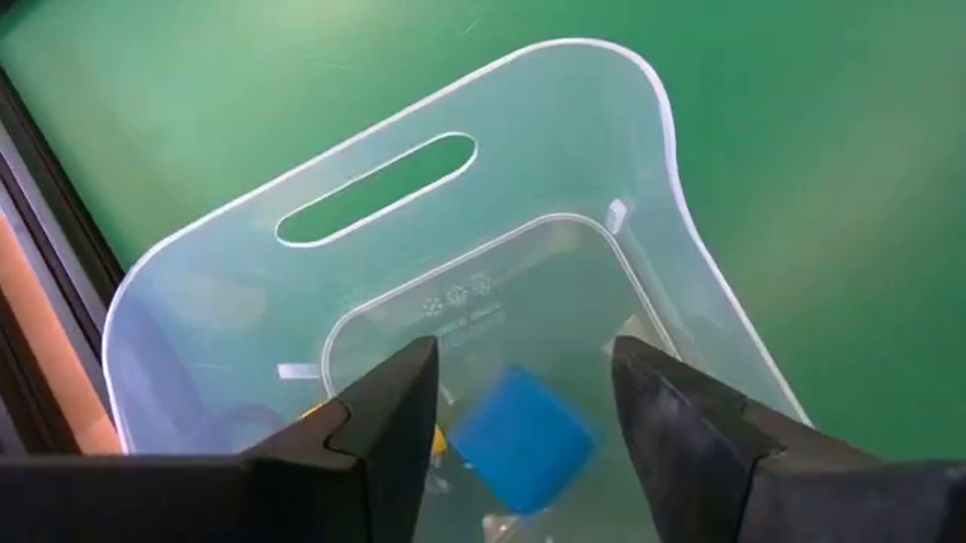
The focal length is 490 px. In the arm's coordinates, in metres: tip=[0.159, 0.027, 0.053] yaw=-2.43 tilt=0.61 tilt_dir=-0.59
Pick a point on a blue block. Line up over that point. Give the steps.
Blue block: pixel (521, 430)
Spot straight below the gripper: (550, 373)
Gap right in the picture ~ -0.007 m
Gap up in the picture ~ -0.018 m
Picture right, in the arm's axes = (cos(yaw), sin(yaw)) = (cos(-2.43), sin(-2.43)) = (-0.757, -0.653)
Picture up, in the arm's axes = (-sin(yaw), cos(yaw)) = (0.653, -0.757)
Move = gap right * picture right + gap up * picture up = -0.007 * (-0.757, -0.653) + (-0.018) * (0.653, -0.757) = (-0.006, 0.018) m
Goal = tip + move = (0.159, 0.027) + (-0.006, 0.018) = (0.153, 0.045) m
Length of the move = sqrt((-0.006)**2 + 0.018**2) = 0.019 m
Lined up before moving (within 0.02 m)? 0.019 < 0.02, so yes
